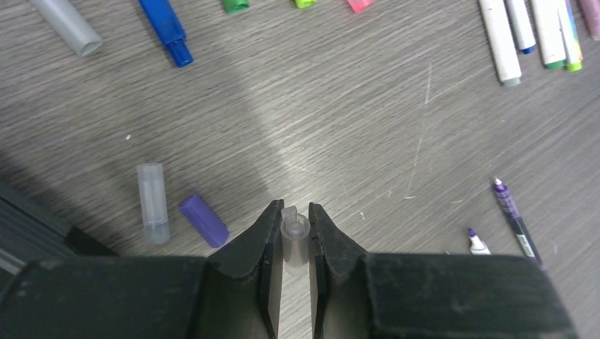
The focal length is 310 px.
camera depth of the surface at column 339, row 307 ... 5 centimetres
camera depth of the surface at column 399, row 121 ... 21 centimetres
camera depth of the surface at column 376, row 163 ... 21 centimetres
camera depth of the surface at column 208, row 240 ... 17 centimetres
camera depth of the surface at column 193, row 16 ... 15 centimetres
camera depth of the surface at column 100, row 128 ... 15 centimetres
